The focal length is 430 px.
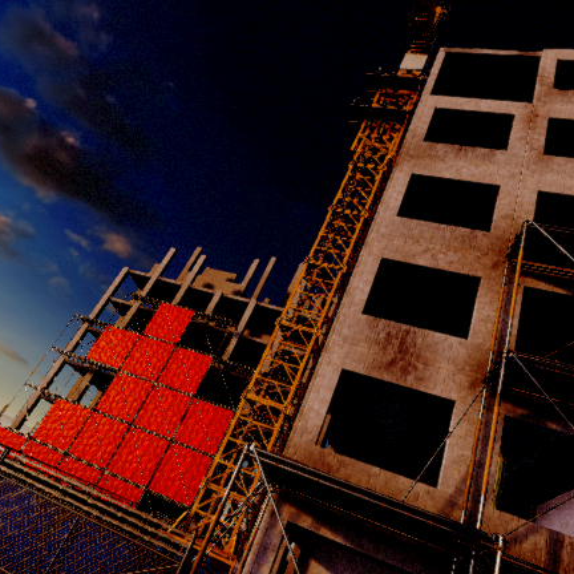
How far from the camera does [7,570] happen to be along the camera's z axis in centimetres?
610

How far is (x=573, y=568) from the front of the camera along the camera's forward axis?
7.94m

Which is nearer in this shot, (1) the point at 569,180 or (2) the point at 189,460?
(1) the point at 569,180

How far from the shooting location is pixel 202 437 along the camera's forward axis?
32832mm

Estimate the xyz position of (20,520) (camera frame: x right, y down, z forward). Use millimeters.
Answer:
(-4422, 3868, 6606)

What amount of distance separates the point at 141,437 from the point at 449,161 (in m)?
30.1

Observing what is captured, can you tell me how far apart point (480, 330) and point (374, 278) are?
3.27m

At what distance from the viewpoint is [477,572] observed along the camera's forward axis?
310 inches

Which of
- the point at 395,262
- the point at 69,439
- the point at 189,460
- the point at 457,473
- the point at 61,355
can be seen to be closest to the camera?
the point at 457,473

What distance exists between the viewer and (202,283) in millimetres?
50761

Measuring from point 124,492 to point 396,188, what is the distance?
29614mm

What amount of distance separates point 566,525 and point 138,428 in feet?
101

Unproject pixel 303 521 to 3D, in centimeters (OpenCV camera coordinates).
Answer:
(37, 522, 898)

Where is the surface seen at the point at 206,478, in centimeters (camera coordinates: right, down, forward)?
(-400, 954, 2014)

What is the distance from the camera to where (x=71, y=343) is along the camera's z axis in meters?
42.5

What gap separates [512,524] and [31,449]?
37.3 metres

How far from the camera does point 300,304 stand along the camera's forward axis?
2793 centimetres

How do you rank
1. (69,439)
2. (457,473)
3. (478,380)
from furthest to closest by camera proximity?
1. (69,439)
2. (478,380)
3. (457,473)

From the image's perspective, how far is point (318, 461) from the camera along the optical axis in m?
9.75

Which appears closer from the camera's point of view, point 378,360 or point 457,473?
point 457,473

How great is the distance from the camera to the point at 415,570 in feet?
26.9

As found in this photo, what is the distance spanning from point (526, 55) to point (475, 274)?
490 inches

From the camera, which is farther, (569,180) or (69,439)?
(69,439)
